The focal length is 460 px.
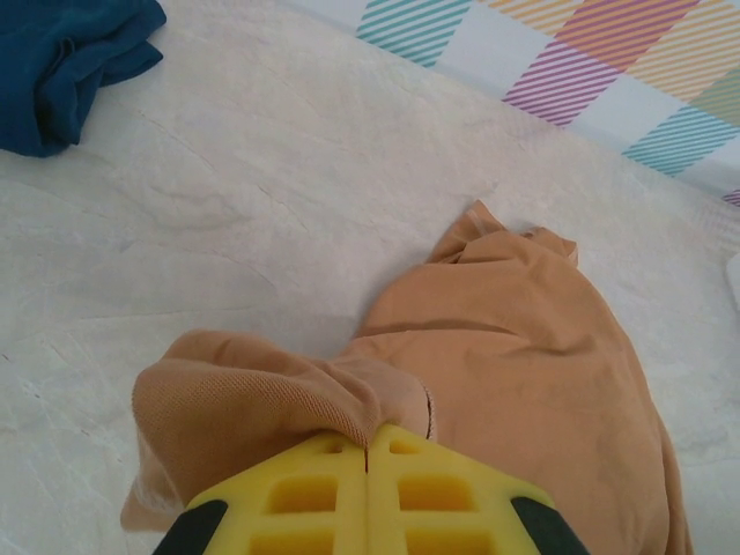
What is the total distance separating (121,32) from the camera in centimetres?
31.2

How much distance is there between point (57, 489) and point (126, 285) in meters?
0.12

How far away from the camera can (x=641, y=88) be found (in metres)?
0.47

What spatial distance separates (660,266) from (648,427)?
205mm

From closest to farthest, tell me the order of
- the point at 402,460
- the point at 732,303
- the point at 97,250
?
1. the point at 402,460
2. the point at 97,250
3. the point at 732,303

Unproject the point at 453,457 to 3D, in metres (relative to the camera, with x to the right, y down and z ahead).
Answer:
(0.014, 0.029, 0.073)

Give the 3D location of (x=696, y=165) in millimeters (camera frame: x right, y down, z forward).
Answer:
(409, -139, 551)

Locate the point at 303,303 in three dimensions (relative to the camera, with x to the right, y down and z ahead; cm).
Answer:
(-4.2, 1.7, 31.8)

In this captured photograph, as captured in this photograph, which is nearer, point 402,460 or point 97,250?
point 402,460

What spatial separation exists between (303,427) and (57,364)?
0.755 feet

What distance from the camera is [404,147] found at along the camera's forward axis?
410mm

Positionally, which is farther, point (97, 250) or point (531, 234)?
point (531, 234)

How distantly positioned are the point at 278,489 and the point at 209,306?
0.24 meters

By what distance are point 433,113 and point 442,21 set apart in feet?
0.28

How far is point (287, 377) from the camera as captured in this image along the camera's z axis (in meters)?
0.09

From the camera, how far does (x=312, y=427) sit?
86 millimetres

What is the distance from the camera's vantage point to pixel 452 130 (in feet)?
1.45

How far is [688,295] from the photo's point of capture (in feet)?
1.56

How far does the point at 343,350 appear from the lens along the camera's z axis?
309mm

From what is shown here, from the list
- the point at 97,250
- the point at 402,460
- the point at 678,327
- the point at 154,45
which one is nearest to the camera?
the point at 402,460

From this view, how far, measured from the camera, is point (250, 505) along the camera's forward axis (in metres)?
0.06

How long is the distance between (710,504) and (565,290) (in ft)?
0.72

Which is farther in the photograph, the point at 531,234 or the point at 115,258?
the point at 531,234
